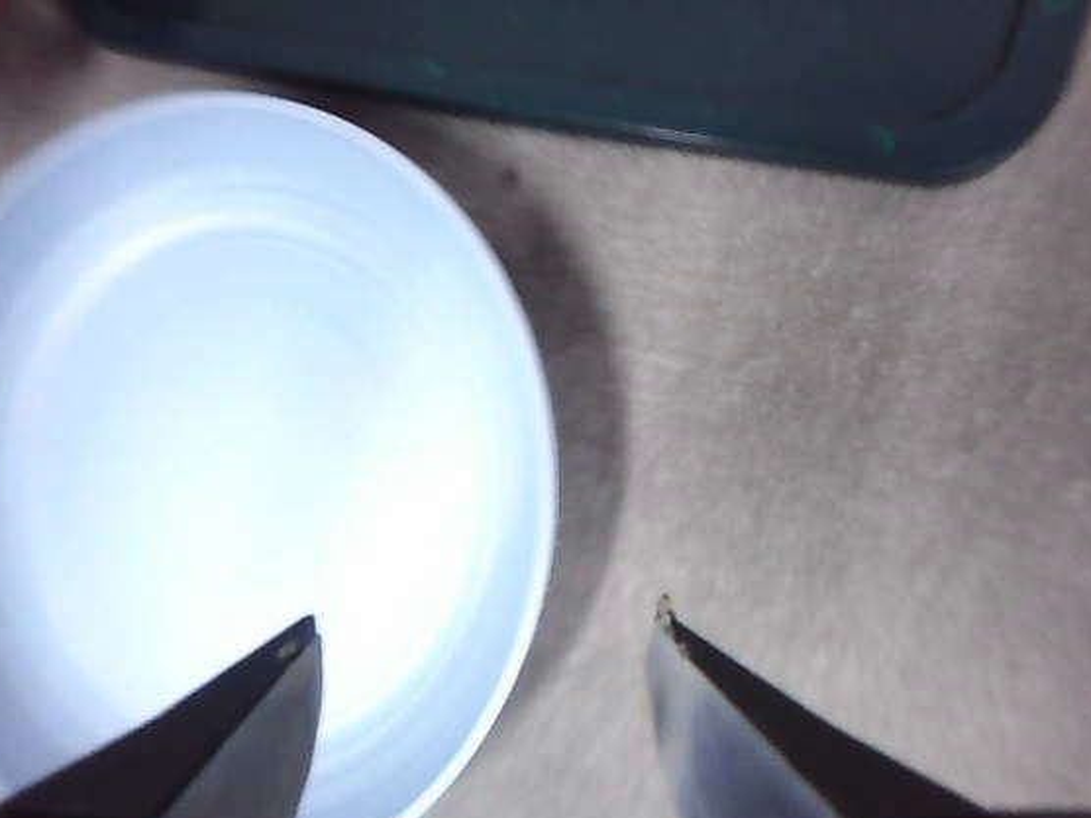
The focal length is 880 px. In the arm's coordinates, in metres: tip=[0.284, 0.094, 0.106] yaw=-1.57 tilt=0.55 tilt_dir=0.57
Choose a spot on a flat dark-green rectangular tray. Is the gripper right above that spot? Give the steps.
Flat dark-green rectangular tray: pixel (628, 69)
Going straight down, the gripper lands at: (612, 622)
Gap right in the image: about 0.006 m
Gap up in the image: about 0.132 m
Image right, in the arm's axes = (cos(yaw), sin(yaw)) = (cos(-1.57), sin(-1.57)) = (0.001, -1.000)
Image up, in the arm's axes = (-sin(yaw), cos(yaw)) = (1.000, 0.001)
Move = gap right * image right + gap up * image up = 0.006 * (0.001, -1.000) + 0.132 * (1.000, 0.001) = (0.132, -0.006) m
New position = tip + move = (0.284, 0.094) + (0.132, -0.006) = (0.416, 0.088) m
Distance to move = sqrt(0.132^2 + (-0.006)^2) = 0.132 m
Lined up (within 0.02 m)? 0.132 >= 0.02, so no
